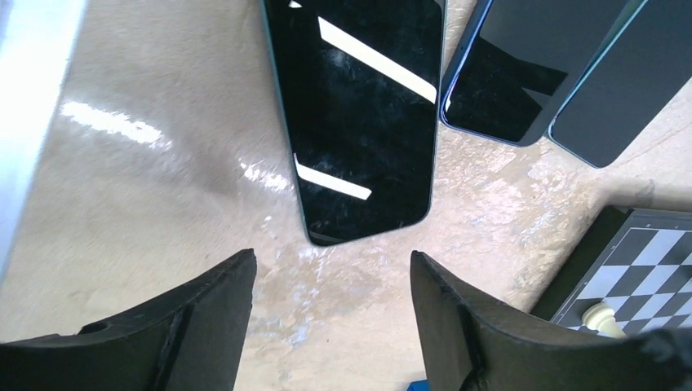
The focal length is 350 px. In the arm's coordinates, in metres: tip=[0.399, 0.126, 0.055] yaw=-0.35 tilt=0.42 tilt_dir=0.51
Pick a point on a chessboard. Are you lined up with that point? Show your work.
Chessboard: at (626, 270)
Where the gripper would land: (315, 214)
Offset right in the image ≈ 0.248 m
Offset up in the image ≈ -0.091 m
Image right, in the arm's axes = (cos(yaw), sin(yaw)) = (cos(-0.35), sin(-0.35)) = (0.939, -0.343)
Image up, in the arm's axes = (-sin(yaw), cos(yaw)) = (0.343, 0.939)
Move = offset right × image right + offset up × image up = 0.248 × (0.939, -0.343) + (-0.091) × (0.343, 0.939) = (0.202, -0.171) m
New position = tip + move = (0.399, 0.126) + (0.202, -0.171) = (0.601, -0.045) m
Length of the move = √(0.202² + (-0.171)²) = 0.265 m
Lined up (within 0.02 m)? 0.265 ≥ 0.02, so no
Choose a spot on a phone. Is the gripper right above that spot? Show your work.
Phone: at (357, 48)
Where the gripper would land: (315, 214)
Offset right in the image ≈ 0.018 m
Offset up in the image ≈ 0.078 m
Image right, in the arm's axes = (cos(yaw), sin(yaw)) = (cos(-0.35), sin(-0.35)) = (0.939, -0.343)
Image up, in the arm's axes = (-sin(yaw), cos(yaw)) = (0.343, 0.939)
Move = offset right × image right + offset up × image up = 0.018 × (0.939, -0.343) + 0.078 × (0.343, 0.939) = (0.044, 0.067) m
New position = tip + move = (0.399, 0.126) + (0.044, 0.067) = (0.443, 0.193) m
Length of the move = √(0.044² + 0.067²) = 0.080 m
Lined up (within 0.02 m)? 0.080 ≥ 0.02, so no
